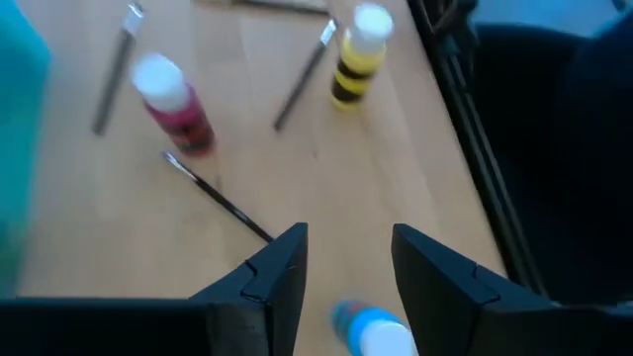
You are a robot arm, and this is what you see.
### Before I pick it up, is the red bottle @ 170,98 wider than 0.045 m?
No

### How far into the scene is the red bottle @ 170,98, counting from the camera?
About 0.193 m

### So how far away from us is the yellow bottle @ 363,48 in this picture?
About 0.228 m

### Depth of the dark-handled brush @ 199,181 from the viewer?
About 0.268 m

